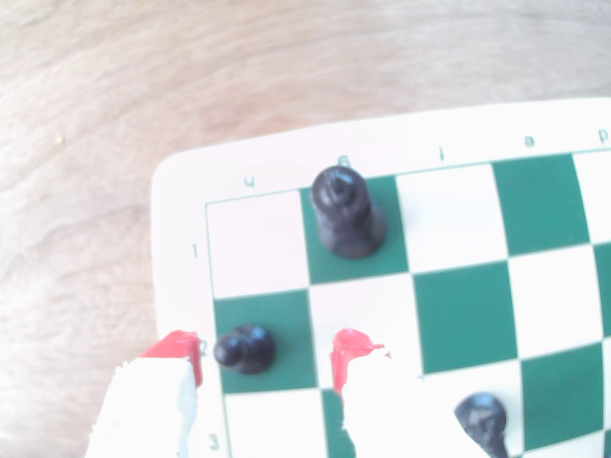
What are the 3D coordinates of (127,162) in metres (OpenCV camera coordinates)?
(-0.078, -0.030, 0.217)

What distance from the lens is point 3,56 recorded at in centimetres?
25.1

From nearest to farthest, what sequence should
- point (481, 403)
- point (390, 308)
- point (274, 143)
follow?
point (481, 403)
point (390, 308)
point (274, 143)

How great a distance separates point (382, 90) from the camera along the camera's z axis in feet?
0.67

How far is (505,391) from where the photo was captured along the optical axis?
0.562 feet

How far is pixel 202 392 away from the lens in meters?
0.19

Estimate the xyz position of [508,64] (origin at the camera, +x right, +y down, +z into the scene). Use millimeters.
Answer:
(87, -70, 196)

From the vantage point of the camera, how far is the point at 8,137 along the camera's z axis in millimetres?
236

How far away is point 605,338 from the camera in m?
0.17

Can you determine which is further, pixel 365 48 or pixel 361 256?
pixel 365 48

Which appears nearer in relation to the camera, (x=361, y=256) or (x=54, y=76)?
(x=361, y=256)

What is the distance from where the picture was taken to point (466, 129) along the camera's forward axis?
0.634 feet

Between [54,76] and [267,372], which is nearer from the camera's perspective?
[267,372]

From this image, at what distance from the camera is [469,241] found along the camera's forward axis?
18.5 cm

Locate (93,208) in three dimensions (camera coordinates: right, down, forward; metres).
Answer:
(-0.094, -0.010, 0.216)

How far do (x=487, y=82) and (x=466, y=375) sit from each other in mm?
117

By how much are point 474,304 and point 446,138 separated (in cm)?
6.4

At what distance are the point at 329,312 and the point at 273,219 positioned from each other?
0.136 feet

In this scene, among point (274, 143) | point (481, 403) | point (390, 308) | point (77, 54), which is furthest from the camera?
point (77, 54)

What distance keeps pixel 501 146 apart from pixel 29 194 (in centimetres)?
21.5

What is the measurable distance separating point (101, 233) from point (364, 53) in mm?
136

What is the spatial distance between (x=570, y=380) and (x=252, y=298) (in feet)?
0.42

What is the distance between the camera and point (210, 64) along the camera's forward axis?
22.0 centimetres
